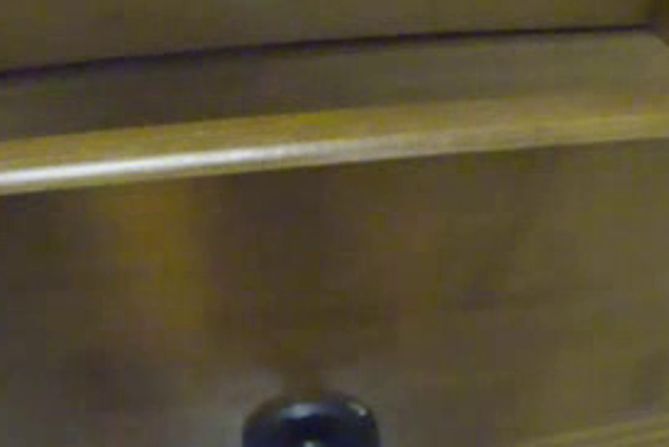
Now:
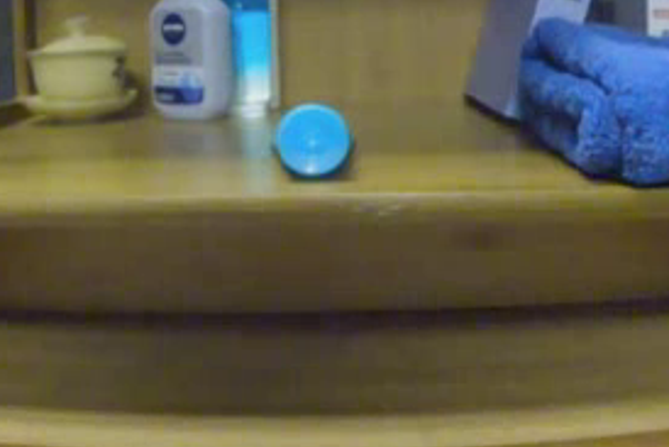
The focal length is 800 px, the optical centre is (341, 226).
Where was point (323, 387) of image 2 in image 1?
[229, 114]
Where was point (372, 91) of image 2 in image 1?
out of view
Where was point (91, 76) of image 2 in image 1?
out of view
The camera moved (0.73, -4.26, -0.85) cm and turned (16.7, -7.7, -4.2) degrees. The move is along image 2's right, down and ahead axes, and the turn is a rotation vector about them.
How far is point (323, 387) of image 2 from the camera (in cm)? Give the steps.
Same point in image 1: (229, 114)
Lens distortion: too large to triangulate
Estimated depth ≈ 37.9 cm
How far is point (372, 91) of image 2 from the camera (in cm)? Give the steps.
Same point in image 1: out of view, so can't triangulate
Estimated depth ≈ 64.2 cm
